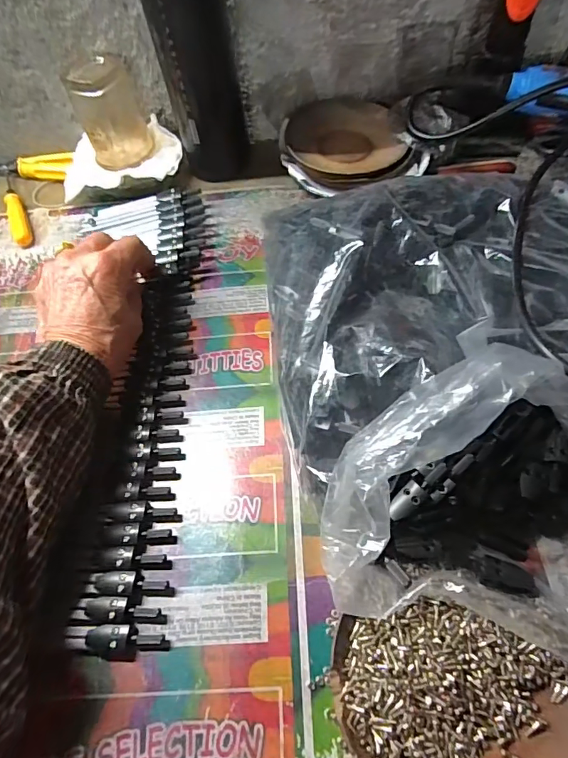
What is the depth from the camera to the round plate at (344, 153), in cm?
44.7
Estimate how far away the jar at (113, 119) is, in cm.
43.2
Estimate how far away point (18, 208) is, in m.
0.448
